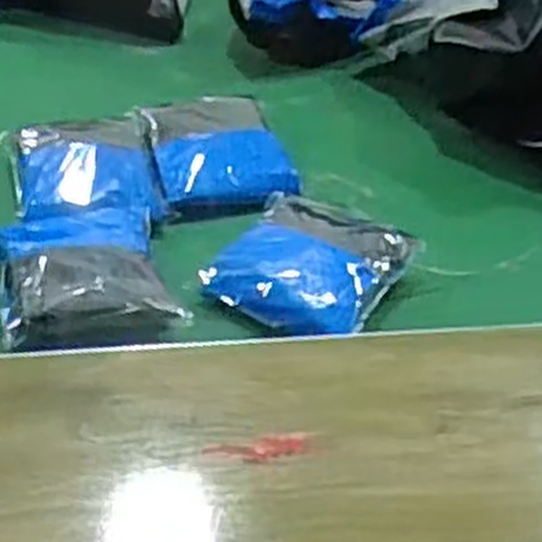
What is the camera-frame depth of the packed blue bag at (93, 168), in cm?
163.9
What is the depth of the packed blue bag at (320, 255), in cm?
145.5
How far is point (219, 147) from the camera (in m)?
1.651
